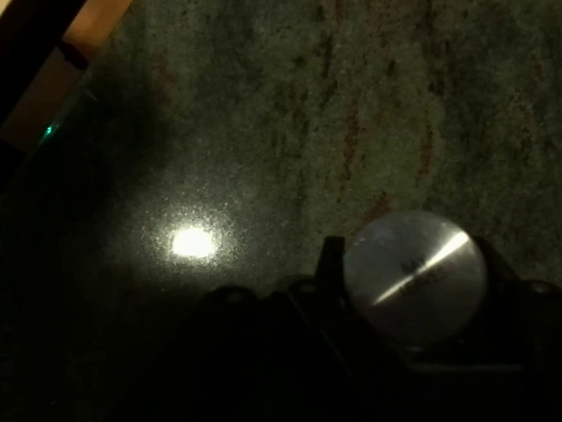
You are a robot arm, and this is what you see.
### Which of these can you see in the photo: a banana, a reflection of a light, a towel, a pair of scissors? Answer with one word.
Reflection

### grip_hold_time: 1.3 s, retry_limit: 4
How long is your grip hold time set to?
My grip hold time is set to 1.3 seconds.

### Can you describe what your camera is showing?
A dim view of a dark, mottled greenish surface with a bright light reflected on it, and a round silver metallic object near dark shapes at the bottom.

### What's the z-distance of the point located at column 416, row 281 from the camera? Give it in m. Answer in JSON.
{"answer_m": 0.136}

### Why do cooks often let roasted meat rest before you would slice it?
Resting helps the meat keep more of its juices when it is cut.

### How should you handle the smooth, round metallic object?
Grip it gently but firmly around its sides, since its smooth surface could slip.

